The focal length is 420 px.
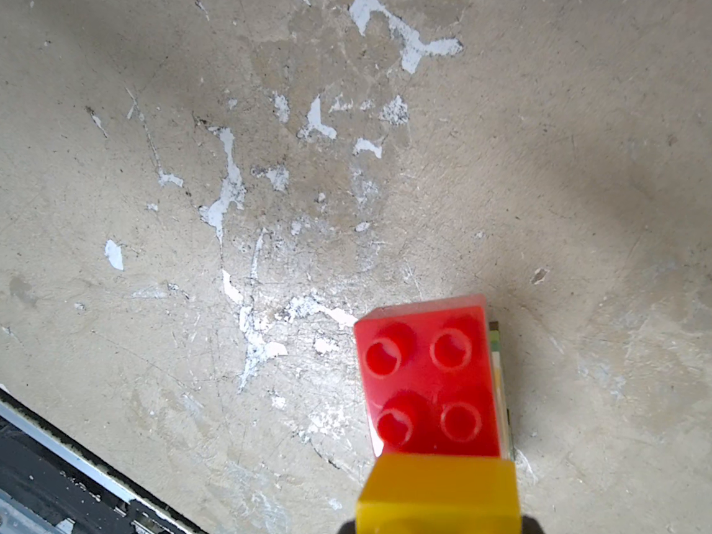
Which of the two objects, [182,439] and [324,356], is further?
[182,439]

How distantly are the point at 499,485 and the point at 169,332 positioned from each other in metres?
0.251

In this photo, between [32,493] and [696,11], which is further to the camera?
[32,493]

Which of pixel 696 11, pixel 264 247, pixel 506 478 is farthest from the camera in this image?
pixel 264 247

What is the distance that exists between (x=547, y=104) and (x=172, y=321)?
0.247 metres

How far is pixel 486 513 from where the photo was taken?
72mm

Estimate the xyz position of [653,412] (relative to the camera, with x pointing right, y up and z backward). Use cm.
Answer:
(16.0, -7.3, -19.6)

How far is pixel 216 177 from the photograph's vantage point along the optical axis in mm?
265

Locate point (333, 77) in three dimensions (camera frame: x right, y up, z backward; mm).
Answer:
(-9, 93, -237)

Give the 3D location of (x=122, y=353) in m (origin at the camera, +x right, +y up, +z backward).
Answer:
(-0.146, -0.054, -0.298)

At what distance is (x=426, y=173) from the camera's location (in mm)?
226

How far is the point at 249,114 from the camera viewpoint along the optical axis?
10.01 inches

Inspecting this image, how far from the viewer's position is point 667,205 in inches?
7.41

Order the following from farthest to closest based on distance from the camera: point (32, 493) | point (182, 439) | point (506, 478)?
1. point (32, 493)
2. point (182, 439)
3. point (506, 478)

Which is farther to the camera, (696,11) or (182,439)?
(182,439)

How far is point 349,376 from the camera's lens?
0.250 metres

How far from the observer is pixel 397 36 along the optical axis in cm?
22.5

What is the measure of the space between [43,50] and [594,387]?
1.192 ft

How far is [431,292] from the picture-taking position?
9.05 inches

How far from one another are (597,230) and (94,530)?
14.95 inches

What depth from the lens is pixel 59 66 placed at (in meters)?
0.289

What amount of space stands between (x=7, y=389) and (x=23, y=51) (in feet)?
0.668

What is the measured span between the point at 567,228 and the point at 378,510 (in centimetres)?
17.6
